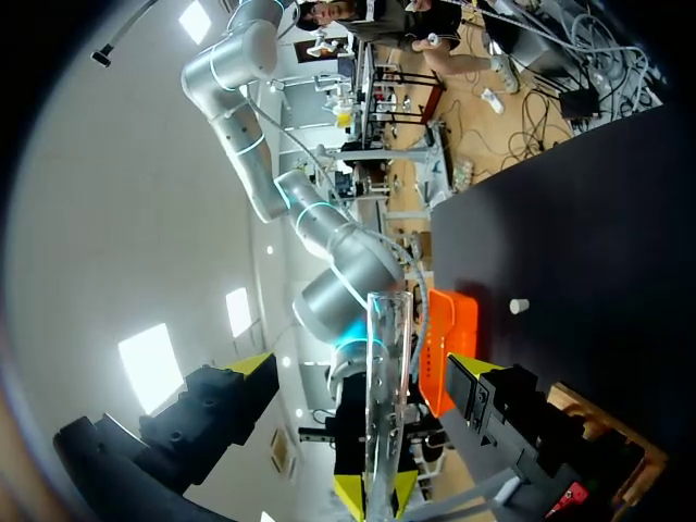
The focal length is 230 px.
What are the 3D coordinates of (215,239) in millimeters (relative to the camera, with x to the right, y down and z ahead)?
(-1808, -411, 2486)

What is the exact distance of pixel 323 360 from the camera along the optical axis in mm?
5432

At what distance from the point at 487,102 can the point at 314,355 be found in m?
5.750

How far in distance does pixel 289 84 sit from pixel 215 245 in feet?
16.646

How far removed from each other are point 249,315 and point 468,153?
139.83 inches

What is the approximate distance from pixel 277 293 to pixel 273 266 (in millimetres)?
566

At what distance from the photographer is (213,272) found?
240.3 centimetres

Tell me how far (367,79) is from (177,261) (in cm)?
249.1

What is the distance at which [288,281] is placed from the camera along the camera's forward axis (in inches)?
206.49

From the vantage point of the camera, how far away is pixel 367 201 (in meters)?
5.037

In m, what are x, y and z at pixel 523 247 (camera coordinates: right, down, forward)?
(0.248, -0.038, 0.285)

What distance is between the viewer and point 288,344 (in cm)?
486.5

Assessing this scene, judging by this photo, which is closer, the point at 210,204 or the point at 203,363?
the point at 203,363

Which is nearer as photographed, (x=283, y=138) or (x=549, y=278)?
(x=549, y=278)

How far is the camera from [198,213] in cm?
208.5

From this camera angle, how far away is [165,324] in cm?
145.3

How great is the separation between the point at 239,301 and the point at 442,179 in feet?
9.652

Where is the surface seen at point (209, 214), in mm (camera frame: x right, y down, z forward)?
(-1821, -700, 2311)

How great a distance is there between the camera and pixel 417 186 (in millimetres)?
2489

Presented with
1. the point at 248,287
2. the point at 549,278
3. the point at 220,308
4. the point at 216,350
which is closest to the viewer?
the point at 549,278

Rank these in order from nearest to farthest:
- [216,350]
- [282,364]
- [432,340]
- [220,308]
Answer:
[432,340] → [216,350] → [220,308] → [282,364]

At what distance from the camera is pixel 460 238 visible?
499mm

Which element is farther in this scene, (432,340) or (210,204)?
(210,204)
